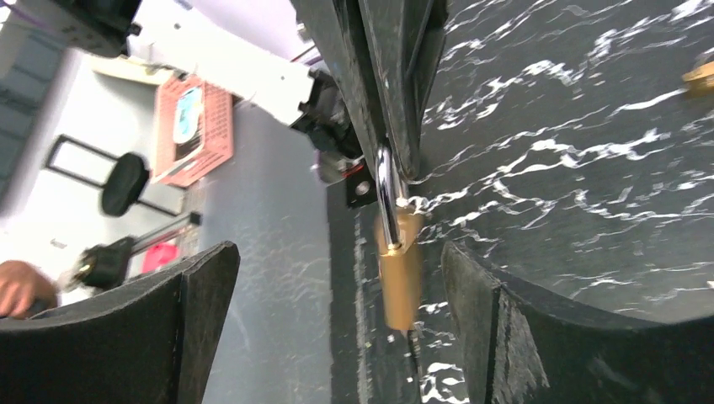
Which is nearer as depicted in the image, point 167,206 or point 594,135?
point 594,135

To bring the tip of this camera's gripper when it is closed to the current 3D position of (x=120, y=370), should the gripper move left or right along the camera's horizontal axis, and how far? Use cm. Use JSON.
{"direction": "left", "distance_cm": 4.1}

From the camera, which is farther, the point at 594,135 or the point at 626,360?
the point at 594,135

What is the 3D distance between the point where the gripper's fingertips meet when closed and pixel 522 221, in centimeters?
30.7

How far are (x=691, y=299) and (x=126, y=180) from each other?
6.348 ft

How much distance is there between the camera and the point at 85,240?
5.873ft

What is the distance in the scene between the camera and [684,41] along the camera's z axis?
35.6cm

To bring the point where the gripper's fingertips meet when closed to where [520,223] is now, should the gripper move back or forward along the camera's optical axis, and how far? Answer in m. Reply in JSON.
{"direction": "forward", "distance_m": 0.246}

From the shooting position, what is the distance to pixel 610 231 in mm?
341

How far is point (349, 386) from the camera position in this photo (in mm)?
455

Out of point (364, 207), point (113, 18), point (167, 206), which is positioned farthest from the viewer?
point (167, 206)

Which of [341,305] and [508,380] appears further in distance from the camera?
[341,305]

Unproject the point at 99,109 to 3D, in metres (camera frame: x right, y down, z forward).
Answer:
(-1.378, -0.512, 1.929)

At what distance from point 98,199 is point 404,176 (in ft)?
7.158

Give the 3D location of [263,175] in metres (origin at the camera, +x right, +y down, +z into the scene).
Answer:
(-0.189, -0.060, 0.729)

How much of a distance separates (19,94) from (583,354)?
2510mm

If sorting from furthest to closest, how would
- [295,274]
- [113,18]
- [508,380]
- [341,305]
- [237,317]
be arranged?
[237,317], [295,274], [341,305], [113,18], [508,380]

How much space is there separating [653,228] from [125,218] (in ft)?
7.288

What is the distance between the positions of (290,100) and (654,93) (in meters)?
0.387

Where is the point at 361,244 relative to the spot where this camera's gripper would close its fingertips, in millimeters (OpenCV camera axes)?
(13, 37, 368)

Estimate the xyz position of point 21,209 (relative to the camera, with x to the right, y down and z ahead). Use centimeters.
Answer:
(-159.6, 1.6, 171.4)

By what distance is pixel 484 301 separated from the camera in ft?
0.328

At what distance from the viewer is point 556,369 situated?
6.5 centimetres

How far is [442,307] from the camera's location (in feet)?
1.368

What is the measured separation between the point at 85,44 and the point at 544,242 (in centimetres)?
51.0

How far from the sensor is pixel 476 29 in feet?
1.699

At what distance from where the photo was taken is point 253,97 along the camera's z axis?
1.449ft
